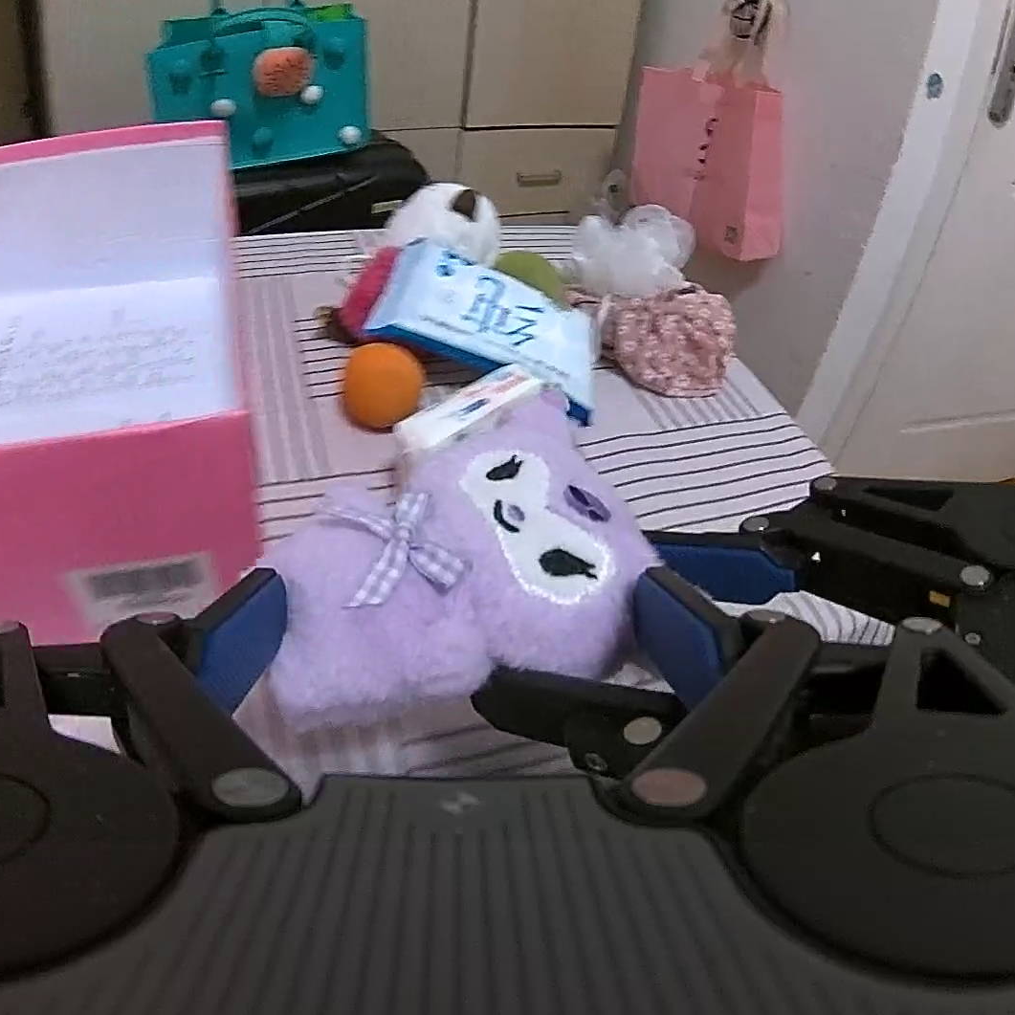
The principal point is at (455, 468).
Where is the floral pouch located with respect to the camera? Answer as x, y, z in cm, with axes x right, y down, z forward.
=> (12.5, -4.5, 40.2)
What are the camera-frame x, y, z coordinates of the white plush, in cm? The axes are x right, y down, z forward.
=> (-0.3, -11.9, 42.0)
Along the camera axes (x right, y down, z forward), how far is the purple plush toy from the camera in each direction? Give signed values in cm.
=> (0.5, 3.6, 15.2)
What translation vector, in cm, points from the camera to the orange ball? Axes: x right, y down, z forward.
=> (-3.4, -1.3, 34.2)
